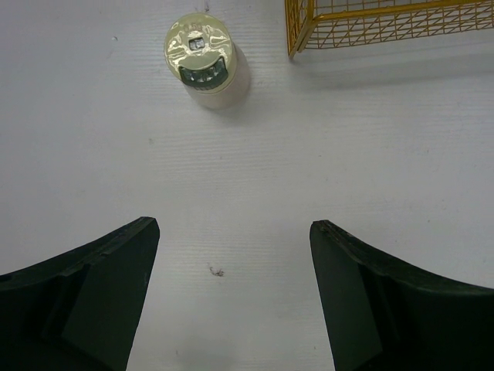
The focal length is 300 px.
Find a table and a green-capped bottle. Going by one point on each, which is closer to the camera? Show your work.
Table: pixel (347, 139), depth ≈ 30.8 cm
Green-capped bottle: pixel (199, 50), depth ≈ 19.9 cm
Comparison: 19.9 < 30.8
Answer: green-capped bottle
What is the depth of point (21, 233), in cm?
34.3
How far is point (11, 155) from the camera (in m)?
0.327
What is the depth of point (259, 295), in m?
0.344
